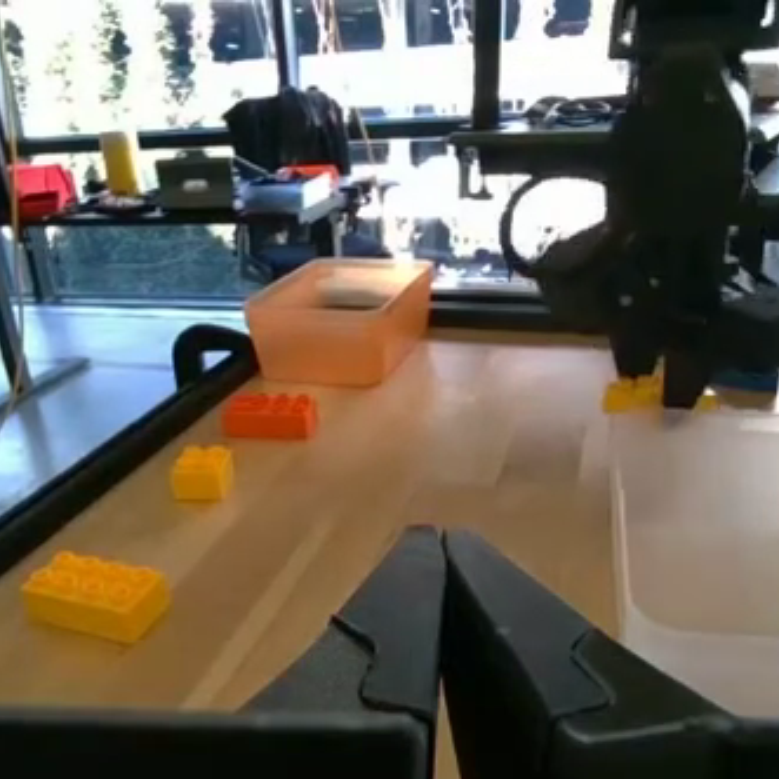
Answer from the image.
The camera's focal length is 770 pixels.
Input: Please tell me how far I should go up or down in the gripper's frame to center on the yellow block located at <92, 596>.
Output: down by 0.141 m
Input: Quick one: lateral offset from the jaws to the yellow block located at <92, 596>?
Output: left by 0.142 m
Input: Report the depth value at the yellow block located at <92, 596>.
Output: about 0.362 m
